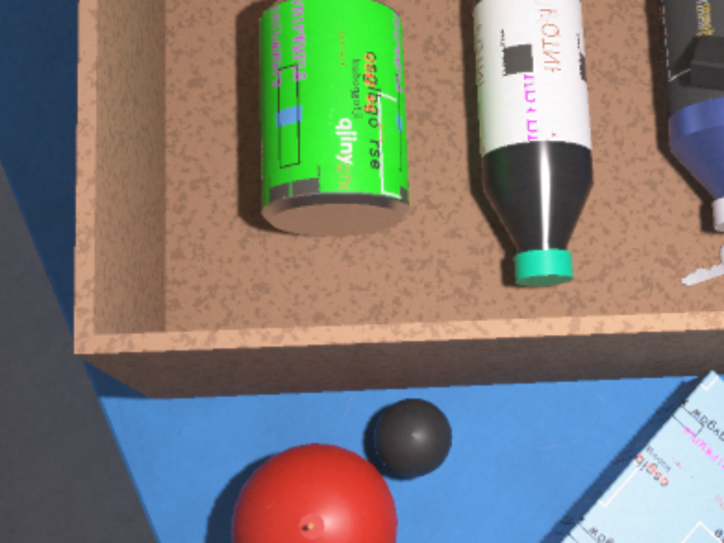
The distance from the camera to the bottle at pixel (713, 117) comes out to 60 centimeters.
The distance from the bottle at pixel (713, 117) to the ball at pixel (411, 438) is 22 centimeters.
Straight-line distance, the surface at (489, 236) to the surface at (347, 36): 13 centimeters.
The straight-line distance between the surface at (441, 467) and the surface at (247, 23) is 27 centimeters.
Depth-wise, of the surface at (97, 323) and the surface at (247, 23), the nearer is the surface at (97, 323).
